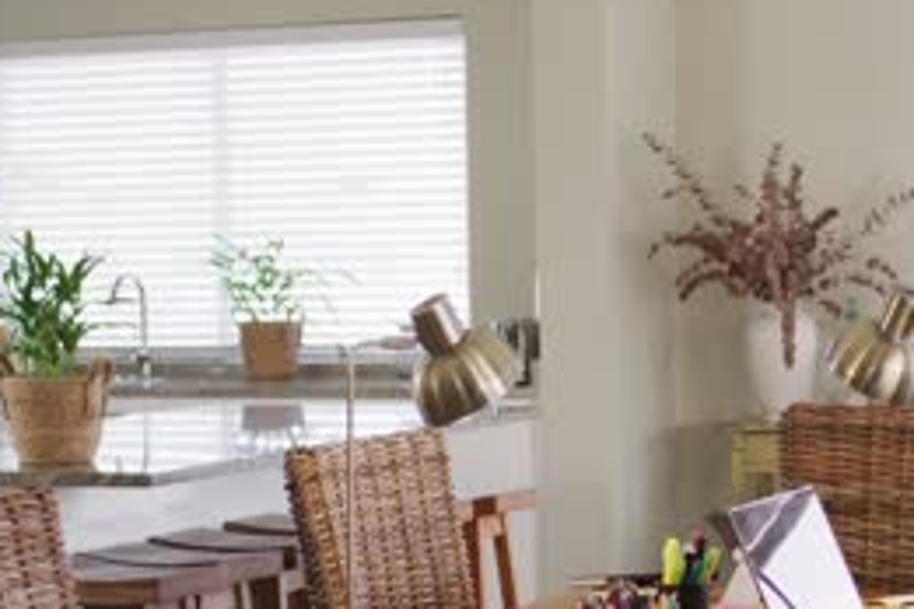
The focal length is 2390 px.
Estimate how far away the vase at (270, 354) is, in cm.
755.9
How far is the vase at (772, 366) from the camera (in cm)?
654.7
